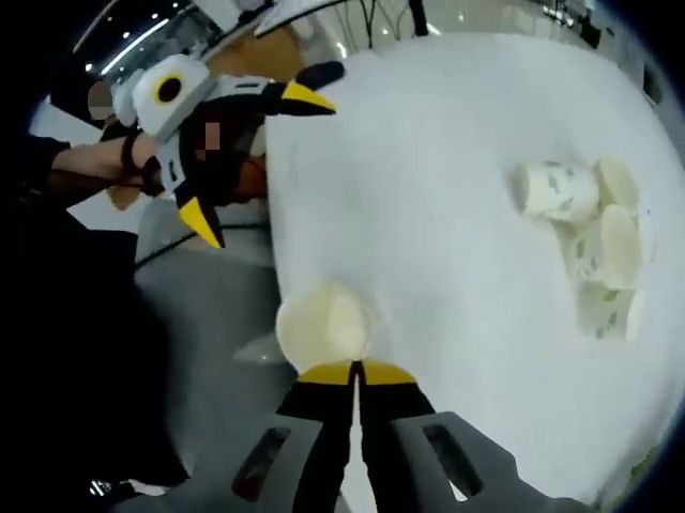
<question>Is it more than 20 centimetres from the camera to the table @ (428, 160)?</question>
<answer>Yes.</answer>
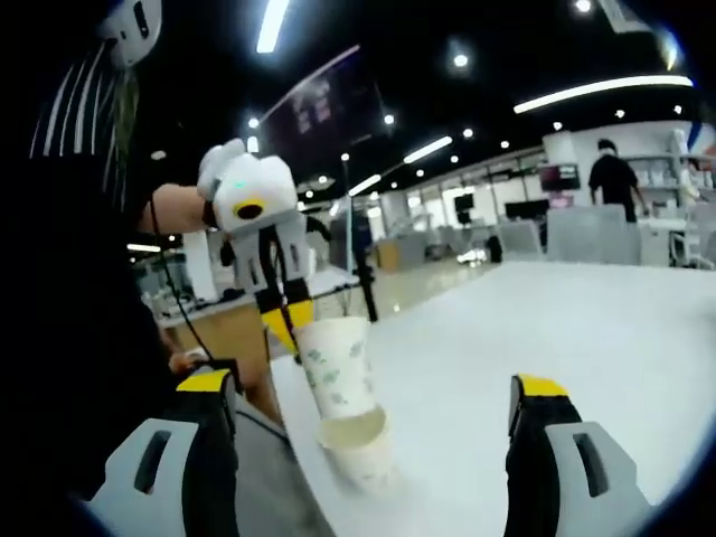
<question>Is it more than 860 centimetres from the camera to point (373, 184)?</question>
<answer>No.</answer>
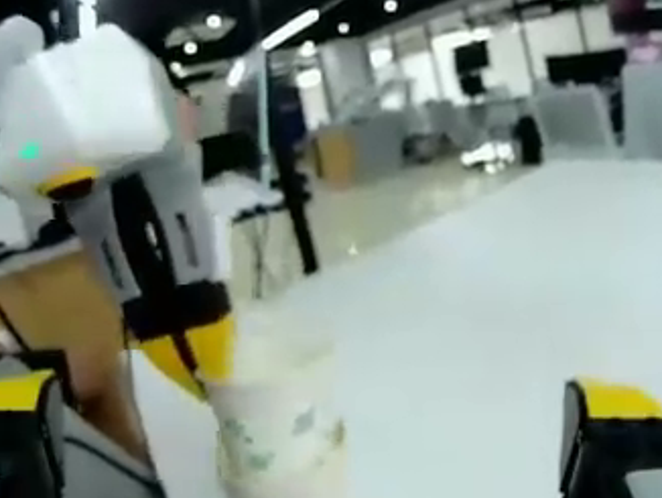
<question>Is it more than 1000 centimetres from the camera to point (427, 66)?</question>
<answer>No.</answer>
